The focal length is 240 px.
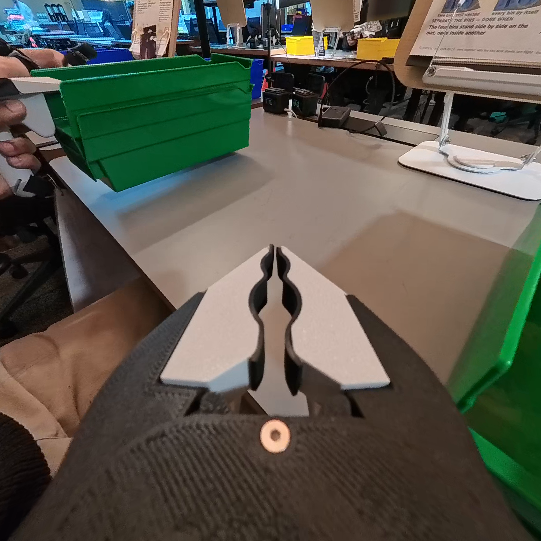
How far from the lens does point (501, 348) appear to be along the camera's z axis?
94mm

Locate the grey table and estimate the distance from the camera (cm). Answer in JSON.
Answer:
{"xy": [300, 183], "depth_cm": 41.2}

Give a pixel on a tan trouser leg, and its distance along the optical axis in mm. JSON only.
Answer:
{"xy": [66, 339], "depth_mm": 314}

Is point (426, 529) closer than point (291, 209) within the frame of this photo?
Yes

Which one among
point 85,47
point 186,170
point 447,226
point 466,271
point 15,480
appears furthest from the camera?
point 85,47

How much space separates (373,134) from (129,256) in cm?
59.1

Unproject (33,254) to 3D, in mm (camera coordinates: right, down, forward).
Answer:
(-1306, -92, 1372)

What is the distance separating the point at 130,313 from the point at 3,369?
0.130 metres

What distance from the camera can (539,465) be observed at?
0.145 metres

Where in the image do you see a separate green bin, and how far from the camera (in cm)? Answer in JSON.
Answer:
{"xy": [519, 324], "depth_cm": 10.0}

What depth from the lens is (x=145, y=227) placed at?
0.336 m

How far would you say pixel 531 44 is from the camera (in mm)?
282

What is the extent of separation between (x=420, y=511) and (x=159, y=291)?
26.1cm

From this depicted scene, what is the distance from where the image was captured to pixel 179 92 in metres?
0.340

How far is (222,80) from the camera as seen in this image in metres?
0.371

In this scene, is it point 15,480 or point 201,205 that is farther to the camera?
point 201,205

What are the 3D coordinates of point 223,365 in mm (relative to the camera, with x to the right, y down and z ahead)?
(-13, 27, 69)

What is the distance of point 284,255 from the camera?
121 millimetres

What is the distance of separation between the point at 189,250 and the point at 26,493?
230 millimetres

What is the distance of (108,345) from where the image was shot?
0.312 meters
